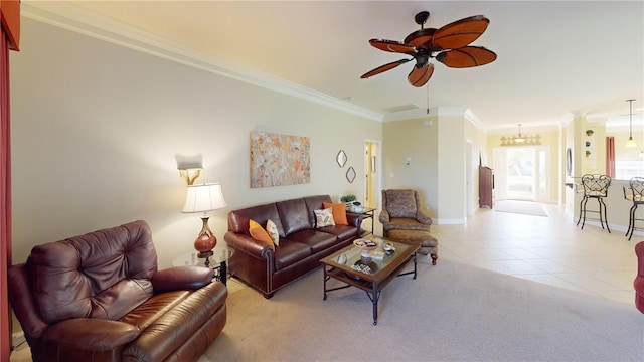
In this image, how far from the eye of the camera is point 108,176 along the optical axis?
2352 millimetres

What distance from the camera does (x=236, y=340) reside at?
80.4 inches

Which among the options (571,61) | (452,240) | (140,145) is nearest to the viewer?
(140,145)

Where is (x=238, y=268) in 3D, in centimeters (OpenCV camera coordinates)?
(-102, 108, 300)

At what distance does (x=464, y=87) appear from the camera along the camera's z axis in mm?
4156

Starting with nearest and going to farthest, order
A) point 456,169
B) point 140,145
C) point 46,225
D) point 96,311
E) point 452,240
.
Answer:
point 96,311
point 46,225
point 140,145
point 452,240
point 456,169

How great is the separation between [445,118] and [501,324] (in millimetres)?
4604

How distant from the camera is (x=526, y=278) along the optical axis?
307cm

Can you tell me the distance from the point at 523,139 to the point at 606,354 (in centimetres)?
886

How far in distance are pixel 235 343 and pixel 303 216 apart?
207 centimetres

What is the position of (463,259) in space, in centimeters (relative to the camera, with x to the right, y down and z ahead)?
(212, 118, 367)

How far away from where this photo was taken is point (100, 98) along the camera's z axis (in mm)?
2285

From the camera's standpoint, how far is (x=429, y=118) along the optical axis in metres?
5.80

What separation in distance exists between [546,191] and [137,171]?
11.6m

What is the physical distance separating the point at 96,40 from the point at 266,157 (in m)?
2.12

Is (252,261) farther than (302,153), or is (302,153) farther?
(302,153)

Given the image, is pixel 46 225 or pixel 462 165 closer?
pixel 46 225

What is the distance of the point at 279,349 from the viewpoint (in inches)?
76.4

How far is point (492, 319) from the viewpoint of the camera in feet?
7.45

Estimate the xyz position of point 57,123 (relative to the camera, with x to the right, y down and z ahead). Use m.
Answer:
(-2.25, -0.49, 2.08)

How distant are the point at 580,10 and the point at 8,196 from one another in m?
4.39

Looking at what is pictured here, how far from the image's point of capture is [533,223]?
5.80 meters

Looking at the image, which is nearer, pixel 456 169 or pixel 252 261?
pixel 252 261
